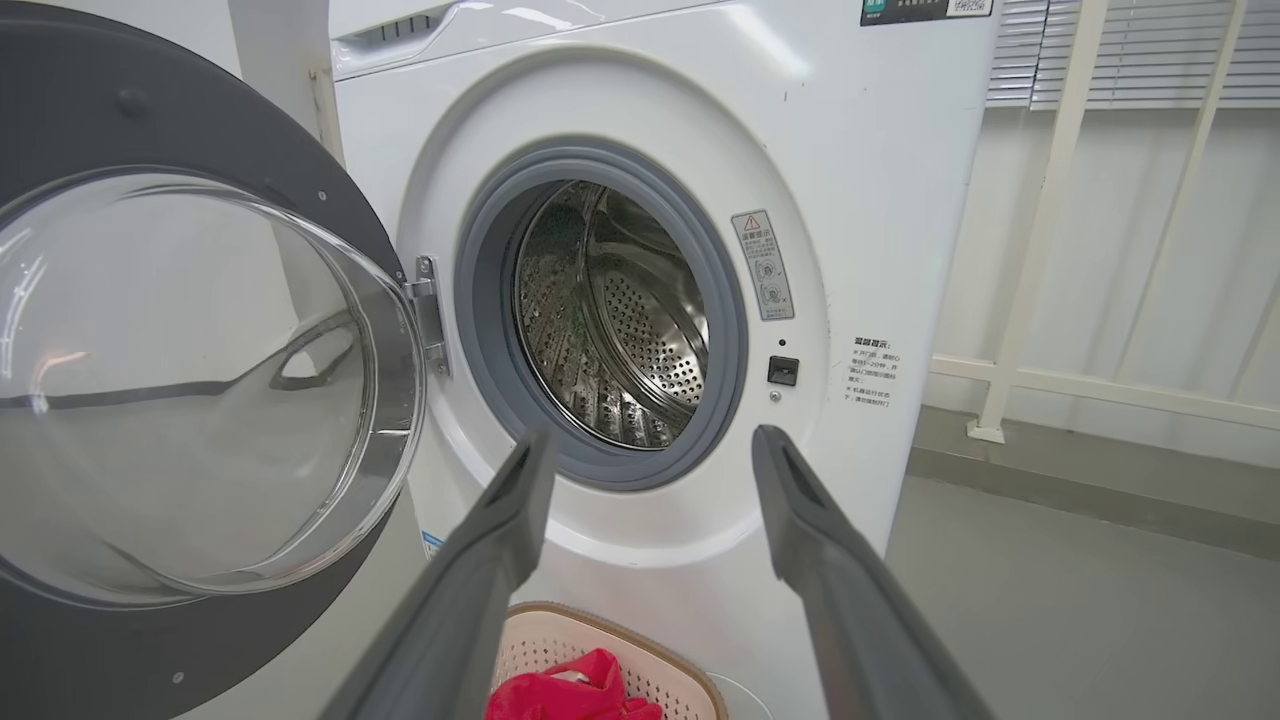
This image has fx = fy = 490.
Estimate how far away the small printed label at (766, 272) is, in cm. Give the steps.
Physical span ≈ 8.4 cm
Endpoints: (748, 212), (781, 319)
Span in pixels = √((781 - 748)² + (319 - 212)²) = 112 px
Depth = focal length × physical span / span in pixels = 490 × 8.4 / 112 = 36.8 cm
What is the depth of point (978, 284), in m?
1.156
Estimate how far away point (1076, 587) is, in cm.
82.4
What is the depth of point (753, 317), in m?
0.387
